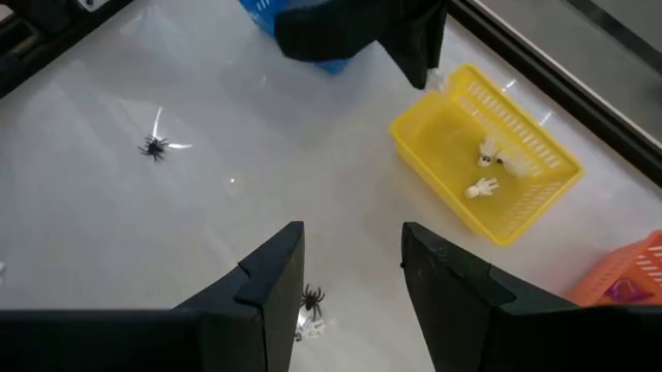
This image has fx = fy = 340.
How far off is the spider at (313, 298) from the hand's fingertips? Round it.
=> The gap is 25 centimeters.
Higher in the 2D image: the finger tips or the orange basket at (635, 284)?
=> The finger tips are higher in the 2D image.
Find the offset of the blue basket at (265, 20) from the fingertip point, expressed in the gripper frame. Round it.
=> Roughly 8 centimeters left, 10 centimeters up and 32 centimeters forward.
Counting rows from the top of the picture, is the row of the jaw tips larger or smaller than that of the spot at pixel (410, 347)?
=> The row number is smaller for the jaw tips.
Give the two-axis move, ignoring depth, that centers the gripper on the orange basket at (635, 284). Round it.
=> It needs 29 centimeters right and 15 centimeters down.
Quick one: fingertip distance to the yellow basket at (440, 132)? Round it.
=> Approximately 30 centimeters.
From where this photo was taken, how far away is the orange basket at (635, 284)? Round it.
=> I'd say 33 centimeters.
